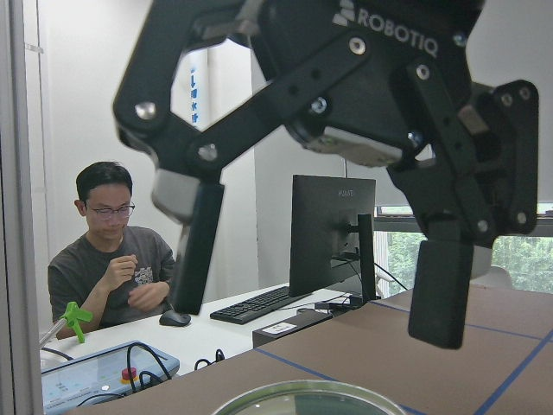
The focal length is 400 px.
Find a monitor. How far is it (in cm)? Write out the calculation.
Location: (333, 207)
Opposite edges: (332, 288), (335, 177)
Apparent span = sqrt((335 - 332)^2 + (288 - 177)^2) = 111 px
Physical span ≈ 32.4 cm
Distance = focal length * physical span / apparent span = 400 * 32.4 / 111 = 116.8 cm
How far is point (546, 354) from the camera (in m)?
0.700
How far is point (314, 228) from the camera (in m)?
1.086
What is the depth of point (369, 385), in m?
0.616
